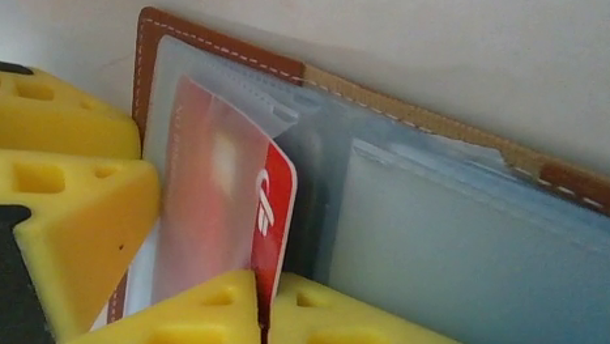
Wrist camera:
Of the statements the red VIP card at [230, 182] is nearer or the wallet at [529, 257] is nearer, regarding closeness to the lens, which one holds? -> the wallet is nearer
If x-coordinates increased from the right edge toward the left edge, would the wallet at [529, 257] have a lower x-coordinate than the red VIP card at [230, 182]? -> yes
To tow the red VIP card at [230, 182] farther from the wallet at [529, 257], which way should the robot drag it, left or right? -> left
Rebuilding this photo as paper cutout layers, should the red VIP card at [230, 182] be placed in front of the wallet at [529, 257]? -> no
